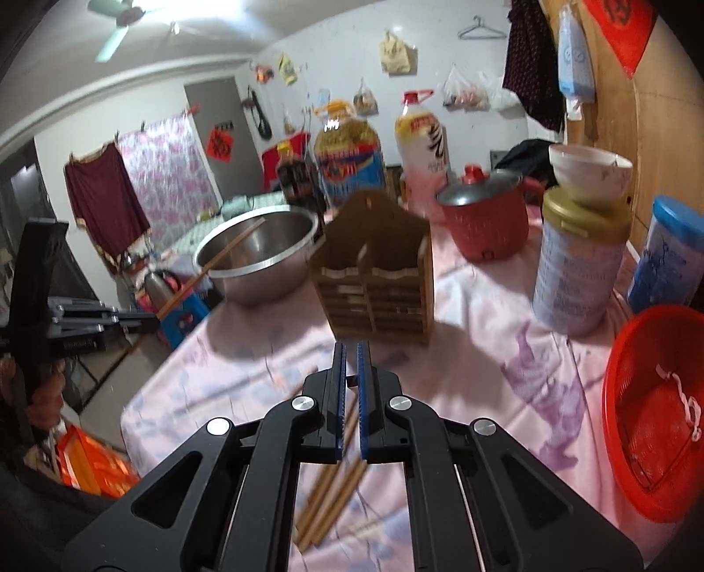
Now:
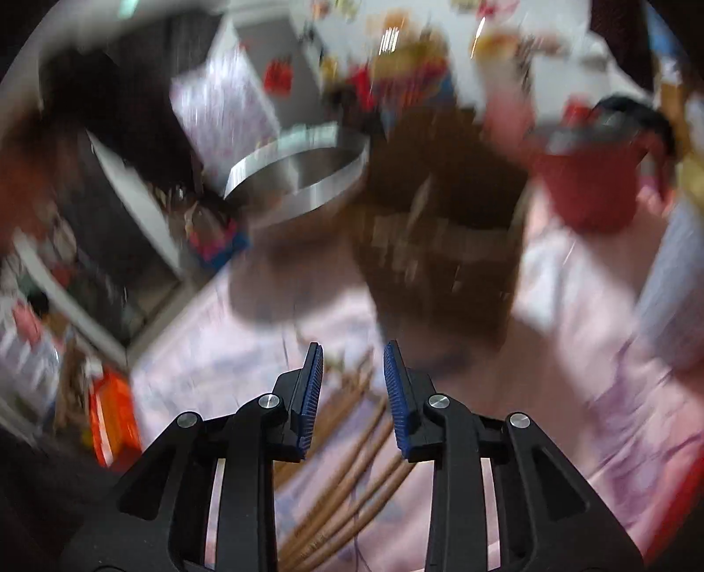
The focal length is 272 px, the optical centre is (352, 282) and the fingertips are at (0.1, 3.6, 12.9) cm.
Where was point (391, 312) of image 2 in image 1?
[347, 334]
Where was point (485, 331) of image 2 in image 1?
[415, 335]
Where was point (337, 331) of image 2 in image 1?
[309, 354]
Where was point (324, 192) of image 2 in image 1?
[286, 248]
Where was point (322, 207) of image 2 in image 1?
[286, 260]
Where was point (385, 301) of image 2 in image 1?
[343, 326]
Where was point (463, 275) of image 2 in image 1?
[397, 298]
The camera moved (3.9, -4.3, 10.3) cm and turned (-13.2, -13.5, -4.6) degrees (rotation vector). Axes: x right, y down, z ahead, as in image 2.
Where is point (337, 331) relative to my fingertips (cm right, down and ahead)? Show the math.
Same point in image 1: (309, 354)
Lens distortion: small
Without the rotation = (309, 354) rotated by (13.2, 13.5, 4.6) degrees = (371, 288)
Shift in y = 288 - 331 = -43 px
Pixels from centre = 288 - 282 = 6 px
Depth = (focal length * move down - pixels from centre * move ahead) / shift = (272 * (-4.3) - 6 * 10.3) / (-43) = (-1169.6 - 61.8) / (-43) = -1231.4 / (-43) = 28.6 cm
Right of the camera: about -1.7 cm
Down from the camera: about 5.3 cm
Offset = (right, down, depth) - fingertips = (-1.7, 5.3, 28.6) - (0.1, 3.6, 12.9) = (-1.8, 1.7, 15.7) cm
If I closed now, would that point be between the fingertips? no
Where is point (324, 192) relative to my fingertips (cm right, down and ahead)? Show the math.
Same point in image 1: (286, 248)
Lens distortion: small
Without the rotation = (286, 248) rotated by (13.2, 13.5, 4.6) degrees = (355, 180)
Shift in x = 355 - 324 = 31 px
Pixels from centre = 355 - 352 = 3 px
Depth = (focal length * move right - pixels from centre * move ahead) / shift = (272 * 3.9 - 3 * 10.3) / 31 = (1060.8 - 30.9) / 31 = 1029.9 / 31 = 33.2 cm
Right of the camera: about -3.6 cm
Down from the camera: about -11.4 cm
Offset = (right, down, depth) - fingertips = (-3.6, -11.4, 33.2) - (0.1, 3.6, 12.9) = (-3.7, -15.0, 20.3) cm
If I closed now, would that point be between the fingertips? no
